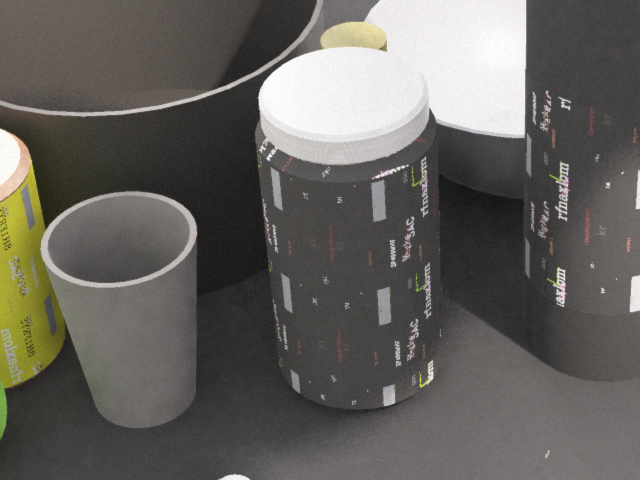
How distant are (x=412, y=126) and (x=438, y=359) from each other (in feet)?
0.445

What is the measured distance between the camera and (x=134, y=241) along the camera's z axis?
784 millimetres

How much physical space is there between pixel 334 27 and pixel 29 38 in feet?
0.777

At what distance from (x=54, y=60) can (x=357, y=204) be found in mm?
323

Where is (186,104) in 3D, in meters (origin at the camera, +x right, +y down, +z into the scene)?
(-0.061, -0.062, 0.786)

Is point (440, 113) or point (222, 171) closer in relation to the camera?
point (222, 171)

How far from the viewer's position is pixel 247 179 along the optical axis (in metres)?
0.830

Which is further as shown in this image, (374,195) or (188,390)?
(188,390)

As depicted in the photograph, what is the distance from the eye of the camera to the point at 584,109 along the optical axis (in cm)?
70.2

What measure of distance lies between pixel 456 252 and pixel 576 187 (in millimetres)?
152

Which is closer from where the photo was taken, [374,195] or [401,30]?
[374,195]

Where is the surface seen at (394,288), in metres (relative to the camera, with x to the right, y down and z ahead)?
(0.032, 0.021, 0.738)

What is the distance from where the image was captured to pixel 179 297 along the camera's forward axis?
74.3 cm

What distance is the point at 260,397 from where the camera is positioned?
0.795 metres

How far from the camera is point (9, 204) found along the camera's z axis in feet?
2.476

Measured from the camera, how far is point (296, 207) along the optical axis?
28.14 inches

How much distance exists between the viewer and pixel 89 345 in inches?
29.62
